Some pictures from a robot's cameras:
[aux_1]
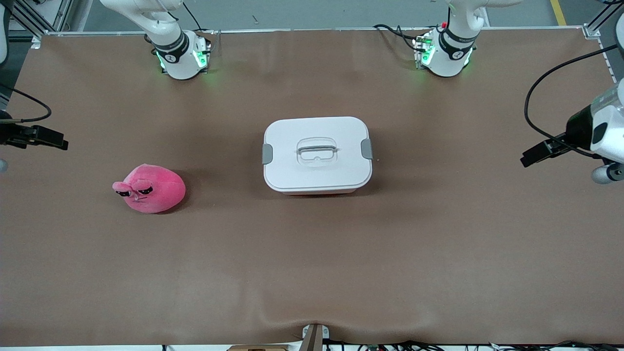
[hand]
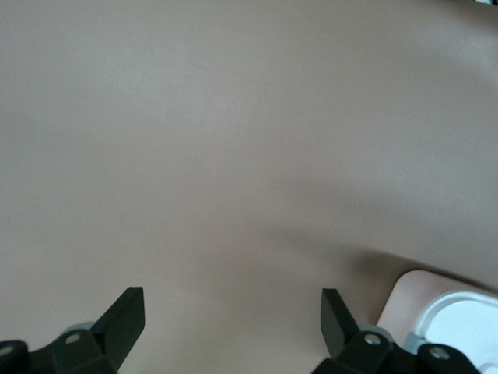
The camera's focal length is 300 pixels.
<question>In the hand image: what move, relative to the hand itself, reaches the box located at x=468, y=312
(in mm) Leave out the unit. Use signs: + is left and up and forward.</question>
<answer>-326, -139, 261</answer>
